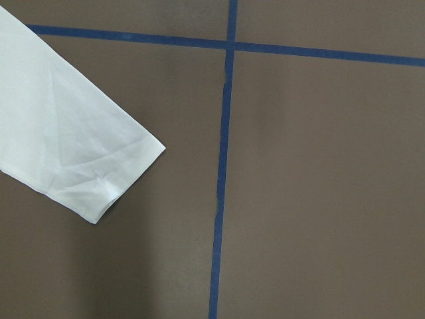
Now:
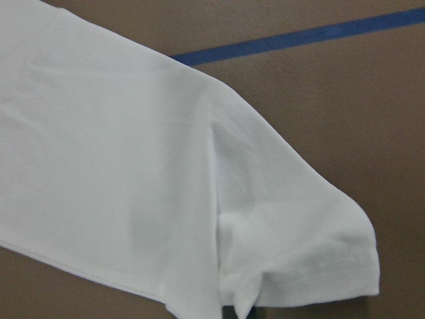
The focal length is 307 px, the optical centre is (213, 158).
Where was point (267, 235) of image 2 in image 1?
[64, 139]
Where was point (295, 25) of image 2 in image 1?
[107, 25]
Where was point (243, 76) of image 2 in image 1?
[71, 47]
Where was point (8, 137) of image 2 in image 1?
out of view
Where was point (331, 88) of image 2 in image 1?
[118, 67]
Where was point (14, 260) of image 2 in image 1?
out of view
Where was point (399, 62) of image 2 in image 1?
[157, 62]
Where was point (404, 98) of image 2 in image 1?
[154, 82]
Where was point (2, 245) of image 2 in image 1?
out of view
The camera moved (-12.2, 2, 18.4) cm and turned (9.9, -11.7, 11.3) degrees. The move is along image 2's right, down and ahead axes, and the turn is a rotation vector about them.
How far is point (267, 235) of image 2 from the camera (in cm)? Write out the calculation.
Match in image 1: (64, 139)
Lens distortion: small
Corrected for the turn = (64, 139) rotated by (-9.9, 11.7, -11.3) degrees = (138, 213)
Disparity in x = 138 − 267 = -129 px
Pixels from centre = 138 − 213 = -75 px
Depth = (focal length × move right − pixels from centre × move ahead) ÷ disparity = (307 × (-12.2) − (-75) × 18.4) ÷ (-129) = (-3745.4 − (-1380)) ÷ (-129) = -2365.4 ÷ (-129) = 18.3 cm
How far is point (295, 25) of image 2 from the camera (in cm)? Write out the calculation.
Match in image 1: (107, 25)
Lens distortion: small
Corrected for the turn = (107, 25) rotated by (-9.9, 11.7, -11.3) degrees = (160, 104)
Disparity in x = 160 − 295 = -135 px
Pixels from centre = 160 − 213 = -53 px
Depth = (focal length × move right − pixels from centre × move ahead) ÷ disparity = (307 × (-12.2) − (-53) × 18.4) ÷ (-135) = (-3745.4 − (-975.2)) ÷ (-135) = -2770.2 ÷ (-135) = 20.5 cm
